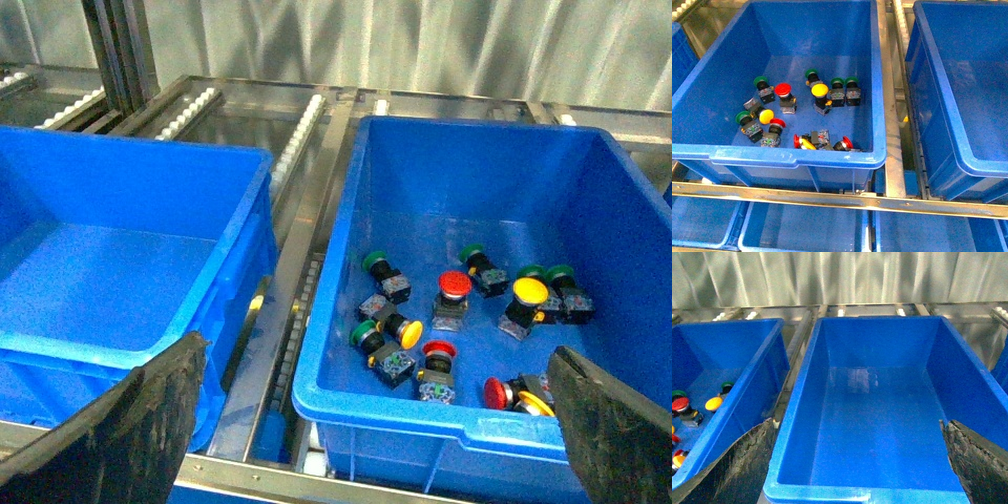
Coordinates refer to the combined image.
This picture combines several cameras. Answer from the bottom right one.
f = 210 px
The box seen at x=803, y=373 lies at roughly 16.7 inches from the camera.
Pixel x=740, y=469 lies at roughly 2.9 inches from the camera.
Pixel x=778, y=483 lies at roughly 9.6 inches from the camera.
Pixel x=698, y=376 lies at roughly 28.6 inches from the camera.
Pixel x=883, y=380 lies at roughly 26.3 inches from the camera.
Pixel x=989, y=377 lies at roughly 15.1 inches from the camera.
